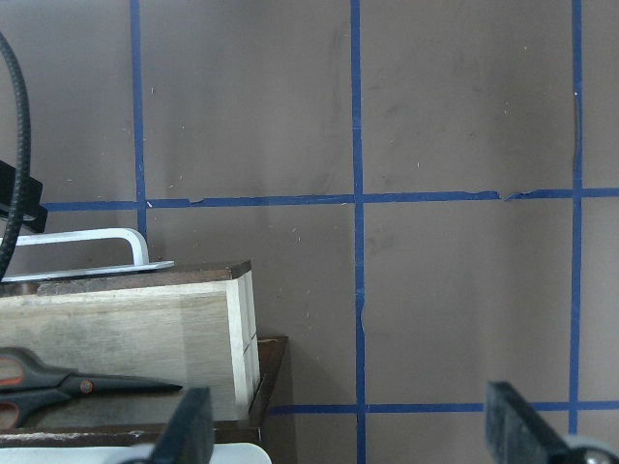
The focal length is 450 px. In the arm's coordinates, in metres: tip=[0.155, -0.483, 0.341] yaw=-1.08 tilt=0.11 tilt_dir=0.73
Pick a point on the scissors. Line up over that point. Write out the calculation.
Scissors: pixel (33, 386)
Where the gripper would land: (333, 286)
Gap right in the image ≈ -0.263 m
Gap up in the image ≈ -0.068 m
Image right, in the arm's axes = (cos(yaw), sin(yaw)) = (cos(-1.08), sin(-1.08)) = (0.471, -0.882)
Image up, in the arm's axes = (-sin(yaw), cos(yaw)) = (0.882, 0.471)
Move = gap right × image right + gap up × image up = -0.263 × (0.471, -0.882) + (-0.068) × (0.882, 0.471) = (-0.184, 0.200) m
New position = tip + move = (0.155, -0.483) + (-0.184, 0.200) = (-0.029, -0.283) m
Distance to move = √((-0.184)² + 0.200²) = 0.272 m
Lined up before the move (within 0.02 m)? 0.272 ≥ 0.02, so no
